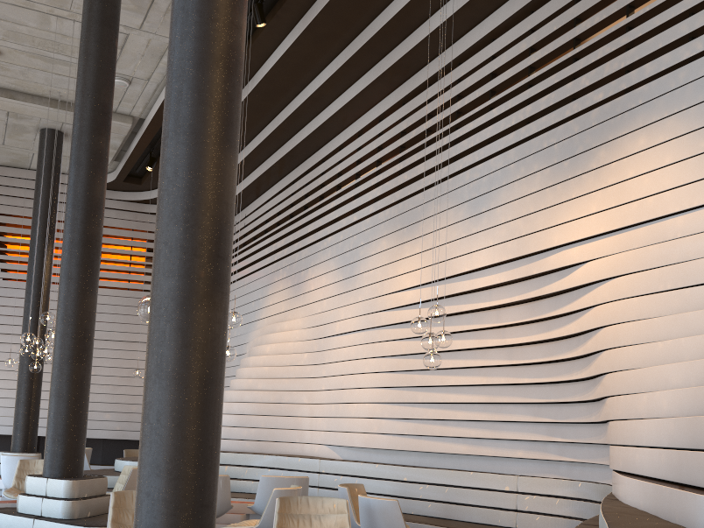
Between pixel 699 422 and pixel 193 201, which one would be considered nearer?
pixel 193 201

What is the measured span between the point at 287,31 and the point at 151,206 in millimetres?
7652

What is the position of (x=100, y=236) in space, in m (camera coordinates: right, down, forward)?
(-2.53, -0.27, 7.82)

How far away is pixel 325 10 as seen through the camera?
8667 millimetres

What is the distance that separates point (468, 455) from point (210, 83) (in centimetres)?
557

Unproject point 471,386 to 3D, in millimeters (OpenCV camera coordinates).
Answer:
(1241, 1271, 7937)

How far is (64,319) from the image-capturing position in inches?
295

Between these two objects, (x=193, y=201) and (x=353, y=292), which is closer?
(x=193, y=201)

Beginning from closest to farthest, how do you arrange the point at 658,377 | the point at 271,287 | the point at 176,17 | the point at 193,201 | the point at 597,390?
the point at 193,201
the point at 176,17
the point at 658,377
the point at 597,390
the point at 271,287

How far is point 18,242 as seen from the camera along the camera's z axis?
15.4m

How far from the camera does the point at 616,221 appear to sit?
594cm

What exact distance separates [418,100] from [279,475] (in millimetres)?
5024

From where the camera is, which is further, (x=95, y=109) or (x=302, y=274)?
(x=302, y=274)

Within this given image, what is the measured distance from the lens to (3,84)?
1173cm

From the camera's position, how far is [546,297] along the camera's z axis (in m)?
6.85

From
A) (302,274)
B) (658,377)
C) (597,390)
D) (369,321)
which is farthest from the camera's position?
(302,274)

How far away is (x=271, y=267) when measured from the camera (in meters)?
12.7

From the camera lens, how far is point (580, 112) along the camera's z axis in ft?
21.5

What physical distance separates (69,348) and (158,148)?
7116 millimetres

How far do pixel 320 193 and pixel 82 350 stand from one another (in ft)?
16.1

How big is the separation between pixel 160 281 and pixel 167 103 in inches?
34.5

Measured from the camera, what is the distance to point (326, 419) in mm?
10029

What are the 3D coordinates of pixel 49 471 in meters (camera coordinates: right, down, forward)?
(-2.89, 1.97, 7.18)
